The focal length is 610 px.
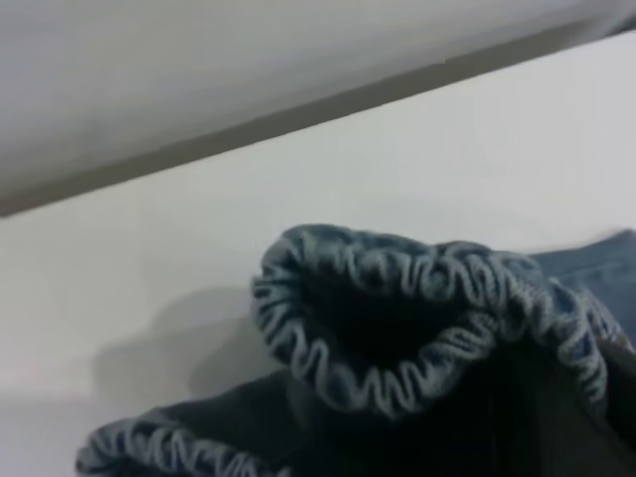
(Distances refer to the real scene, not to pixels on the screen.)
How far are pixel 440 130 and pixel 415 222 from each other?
81 millimetres

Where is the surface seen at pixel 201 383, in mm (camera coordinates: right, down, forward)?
(-60, 67, 296)

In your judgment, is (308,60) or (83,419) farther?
(308,60)

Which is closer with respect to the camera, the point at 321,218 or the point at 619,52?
the point at 321,218

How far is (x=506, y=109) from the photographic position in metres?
0.455

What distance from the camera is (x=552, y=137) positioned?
0.459 m

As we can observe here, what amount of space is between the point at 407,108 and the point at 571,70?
0.547 ft

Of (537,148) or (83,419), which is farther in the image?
(537,148)

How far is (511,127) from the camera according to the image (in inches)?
17.71

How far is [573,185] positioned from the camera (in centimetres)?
44.2

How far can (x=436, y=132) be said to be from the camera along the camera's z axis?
16.69 inches

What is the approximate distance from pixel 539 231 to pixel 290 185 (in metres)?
0.174

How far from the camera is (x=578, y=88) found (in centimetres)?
49.0

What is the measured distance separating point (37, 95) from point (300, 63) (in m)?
0.184

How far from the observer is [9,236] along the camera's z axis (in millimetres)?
298

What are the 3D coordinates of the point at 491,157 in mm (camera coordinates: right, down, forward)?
(117, -62, 431)

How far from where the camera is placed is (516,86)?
467 millimetres

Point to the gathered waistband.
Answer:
(397, 328)
